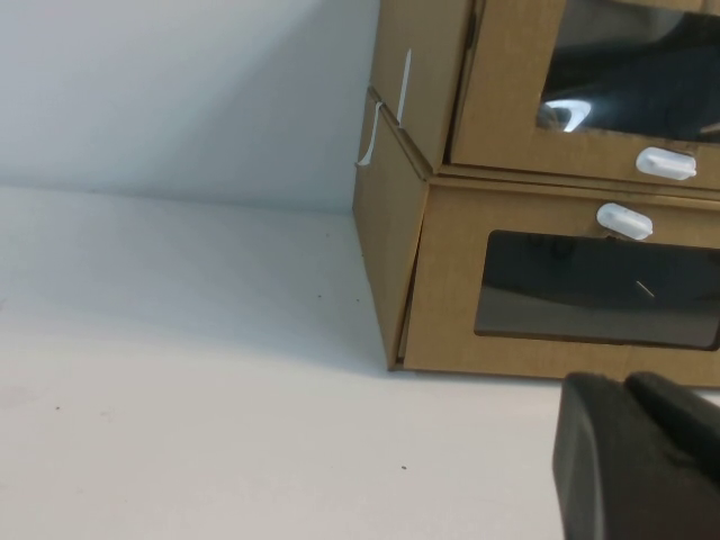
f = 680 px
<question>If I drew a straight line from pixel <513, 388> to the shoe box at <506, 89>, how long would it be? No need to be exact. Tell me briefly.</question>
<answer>Just about 207 mm.</answer>
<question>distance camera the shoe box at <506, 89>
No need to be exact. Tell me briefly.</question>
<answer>Its depth is about 398 mm.</answer>
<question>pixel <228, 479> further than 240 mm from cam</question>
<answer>yes</answer>
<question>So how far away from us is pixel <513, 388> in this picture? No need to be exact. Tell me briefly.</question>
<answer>Depth: 482 mm.</answer>
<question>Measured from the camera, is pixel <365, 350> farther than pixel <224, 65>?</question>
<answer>no</answer>
